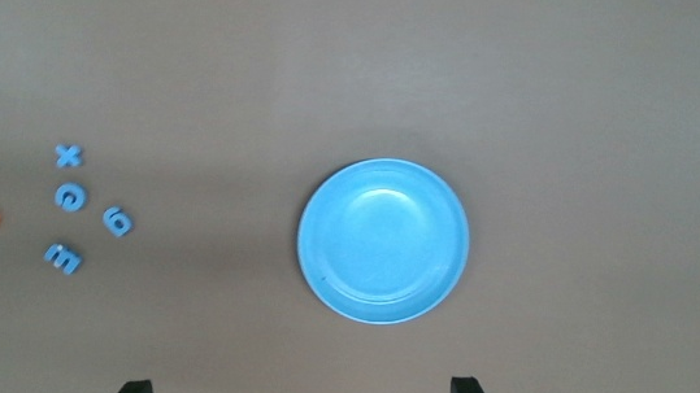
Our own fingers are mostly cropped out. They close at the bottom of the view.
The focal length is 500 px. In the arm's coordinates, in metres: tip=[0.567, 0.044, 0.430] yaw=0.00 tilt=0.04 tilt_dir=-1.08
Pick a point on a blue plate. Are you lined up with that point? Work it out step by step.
Blue plate: at (382, 231)
Where the gripper would land: (315, 201)
Gap right in the picture: about 0.079 m
Gap up in the picture: about -0.040 m
Picture right, in the arm's axes = (cos(yaw), sin(yaw)) = (cos(0.00), sin(0.00)) = (1.000, 0.000)
Picture up, in the arm's axes = (-sin(yaw), cos(yaw)) = (0.000, 1.000)
Move = gap right * picture right + gap up * picture up = 0.079 * (1.000, 0.000) + (-0.040) * (0.000, 1.000) = (0.079, -0.040) m
Goal = tip + move = (0.567, 0.044) + (0.079, -0.040) = (0.646, 0.004) m
Length of the move = sqrt(0.079^2 + (-0.040)^2) = 0.089 m
Lined up (within 0.02 m)? 0.089 >= 0.02, so no
